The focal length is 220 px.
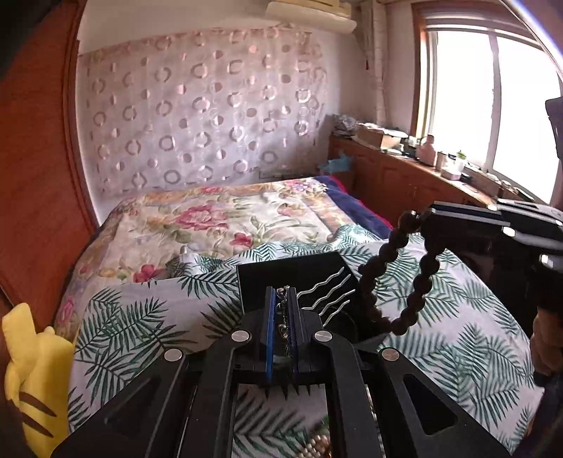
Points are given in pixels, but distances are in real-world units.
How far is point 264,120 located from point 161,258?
5.176ft

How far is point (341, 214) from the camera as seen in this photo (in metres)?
1.073

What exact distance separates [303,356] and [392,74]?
93.72 inches

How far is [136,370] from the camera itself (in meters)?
0.168

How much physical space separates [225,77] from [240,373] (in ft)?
6.651

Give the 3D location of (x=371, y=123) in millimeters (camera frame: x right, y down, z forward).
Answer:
(890, -1144, 1775)

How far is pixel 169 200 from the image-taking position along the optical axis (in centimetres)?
114.2

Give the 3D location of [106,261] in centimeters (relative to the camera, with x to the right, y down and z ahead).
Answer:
(-66.3, 8.1, 62.3)

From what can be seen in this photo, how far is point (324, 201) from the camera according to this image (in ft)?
3.923

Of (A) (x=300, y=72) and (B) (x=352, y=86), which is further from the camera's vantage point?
(B) (x=352, y=86)

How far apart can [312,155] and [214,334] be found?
2129 millimetres

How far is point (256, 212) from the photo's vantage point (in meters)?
1.073

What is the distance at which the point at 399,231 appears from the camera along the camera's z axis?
0.368 ft

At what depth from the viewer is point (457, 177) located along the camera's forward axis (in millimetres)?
1051

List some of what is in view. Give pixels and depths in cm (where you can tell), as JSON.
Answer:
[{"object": "silver hair comb", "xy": [327, 295]}, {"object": "bed", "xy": [141, 317], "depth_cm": 22.9}, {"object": "black box", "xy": [292, 273], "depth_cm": 25.6}]

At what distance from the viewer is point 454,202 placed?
3.230 ft

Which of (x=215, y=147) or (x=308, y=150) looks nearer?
(x=215, y=147)
